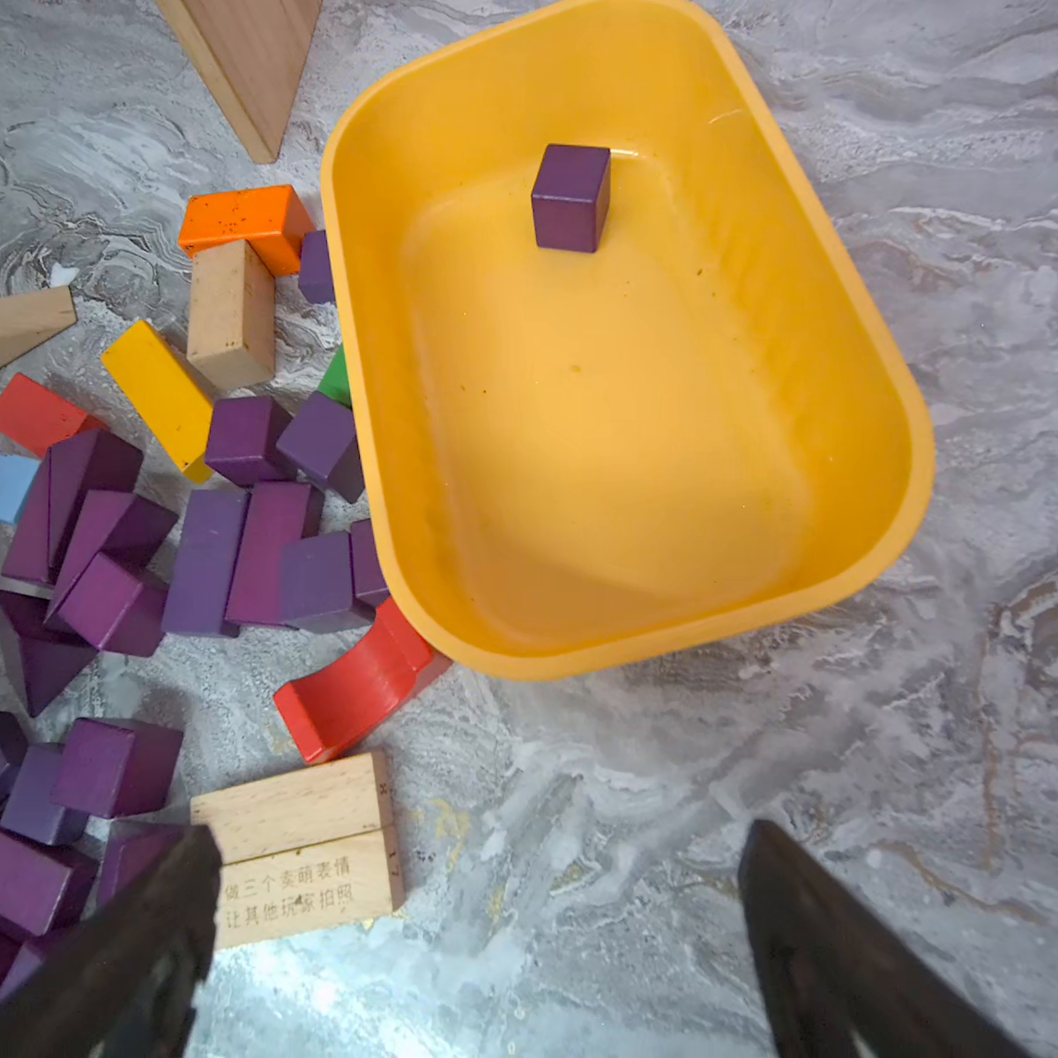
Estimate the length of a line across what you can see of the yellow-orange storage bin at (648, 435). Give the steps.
True size: about 16.3 cm
Edges: (357, 427), (843, 249)
Apparent size = sqrt((843 - 357)^2 + (427 - 249)^2) = 518 px
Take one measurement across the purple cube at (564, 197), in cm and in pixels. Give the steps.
True size: about 3.3 cm
Edges: (531, 195), (609, 201)
Apparent size = sqrt((609 - 531)^2 + (201 - 195)^2) = 78 px
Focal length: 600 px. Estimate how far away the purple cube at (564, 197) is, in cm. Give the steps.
Distance from the camera = focal length * true size / apparent size = 600 * 3.3 / 78 = 25.4 cm
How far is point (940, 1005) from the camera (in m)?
0.061
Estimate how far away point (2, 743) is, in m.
0.256
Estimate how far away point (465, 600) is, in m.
0.237
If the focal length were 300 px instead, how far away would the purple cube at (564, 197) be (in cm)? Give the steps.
Distance from the camera = focal length * true size / apparent size = 300 * 3.3 / 78 = 12.7 cm
